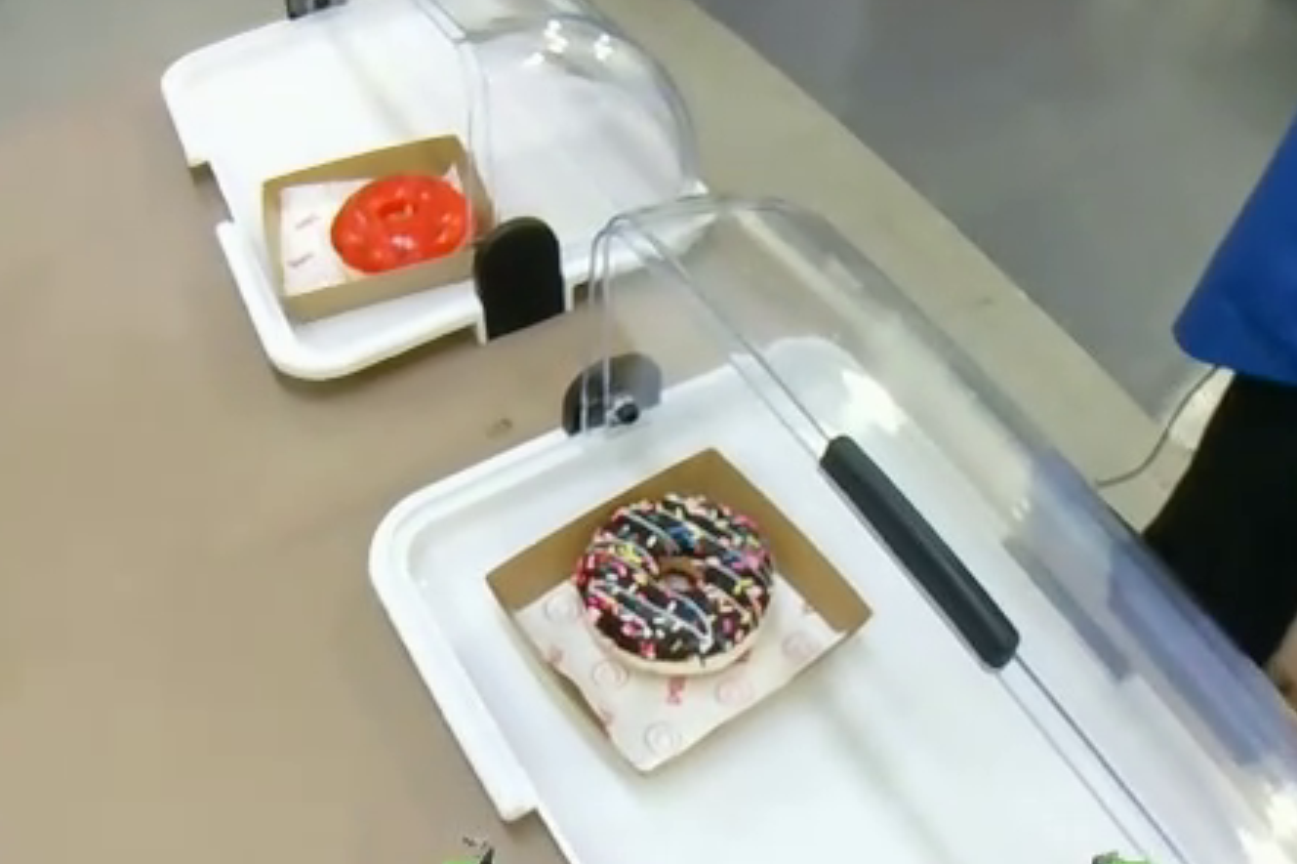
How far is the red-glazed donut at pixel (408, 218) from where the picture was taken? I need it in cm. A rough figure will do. Estimated at 62 cm.
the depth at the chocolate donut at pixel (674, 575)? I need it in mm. Looks like 501 mm.
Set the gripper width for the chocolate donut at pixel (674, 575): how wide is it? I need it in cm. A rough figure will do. roughly 9 cm
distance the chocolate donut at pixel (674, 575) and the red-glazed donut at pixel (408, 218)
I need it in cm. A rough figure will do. Somewhere around 32 cm.
